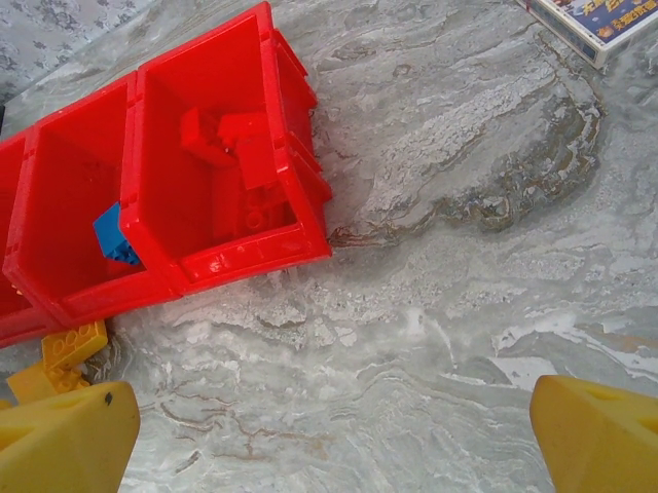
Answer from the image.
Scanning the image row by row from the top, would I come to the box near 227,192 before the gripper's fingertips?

Yes.

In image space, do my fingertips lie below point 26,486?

No.

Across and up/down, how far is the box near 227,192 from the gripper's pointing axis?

The gripper should go 3.4 in to the left and 1.2 in down.

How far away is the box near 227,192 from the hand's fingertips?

10.7 in, roughly.

